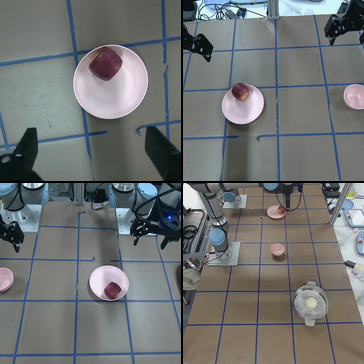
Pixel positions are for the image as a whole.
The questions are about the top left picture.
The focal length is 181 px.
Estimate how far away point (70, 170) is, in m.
0.551
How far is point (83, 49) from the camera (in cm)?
47.7
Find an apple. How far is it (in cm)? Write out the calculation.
Position in the image: (106, 63)
Edge pixels: (97, 77), (114, 51)
Size in pixels = √((114 - 97)² + (77 - 51)²) = 31 px
Physical size ≈ 7.2 cm
Distance = focal length × physical size / size in pixels = 181 × 7.2 / 31 = 42.0 cm
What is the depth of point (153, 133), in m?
0.129
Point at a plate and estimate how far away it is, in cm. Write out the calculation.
Position in the image: (113, 96)
Edge pixels: (83, 108), (137, 55)
Size in pixels = √((137 - 83)² + (108 - 55)²) = 76 px
Physical size ≈ 19.4 cm
Distance = focal length × physical size / size in pixels = 181 × 19.4 / 76 = 46.2 cm
